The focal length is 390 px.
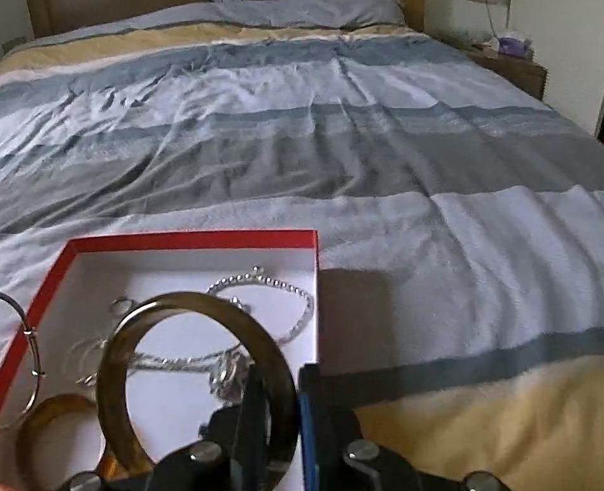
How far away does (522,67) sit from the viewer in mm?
1364

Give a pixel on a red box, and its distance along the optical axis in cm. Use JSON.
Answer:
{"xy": [188, 241], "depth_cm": 28.6}

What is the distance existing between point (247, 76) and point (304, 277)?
603 mm

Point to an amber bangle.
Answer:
(48, 411)

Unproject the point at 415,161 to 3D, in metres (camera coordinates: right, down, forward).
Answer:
(0.128, -0.095, 0.422)

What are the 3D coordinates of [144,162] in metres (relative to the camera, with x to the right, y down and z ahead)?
(-0.199, -0.107, 0.461)

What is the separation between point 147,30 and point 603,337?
1.502m

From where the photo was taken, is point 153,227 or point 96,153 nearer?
point 153,227

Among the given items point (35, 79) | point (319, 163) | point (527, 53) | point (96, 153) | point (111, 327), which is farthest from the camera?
point (527, 53)

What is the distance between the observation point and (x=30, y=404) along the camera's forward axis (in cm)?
19.9

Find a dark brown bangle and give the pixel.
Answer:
(137, 348)

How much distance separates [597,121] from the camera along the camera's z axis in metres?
1.096

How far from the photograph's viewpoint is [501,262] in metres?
0.288

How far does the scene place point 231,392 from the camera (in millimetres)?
221

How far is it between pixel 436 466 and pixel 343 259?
6.65 inches

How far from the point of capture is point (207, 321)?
10.42 inches

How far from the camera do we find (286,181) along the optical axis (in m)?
0.394

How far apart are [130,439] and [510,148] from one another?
50.9 cm

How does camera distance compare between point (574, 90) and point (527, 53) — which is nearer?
point (574, 90)

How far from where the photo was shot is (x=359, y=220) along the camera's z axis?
0.338m
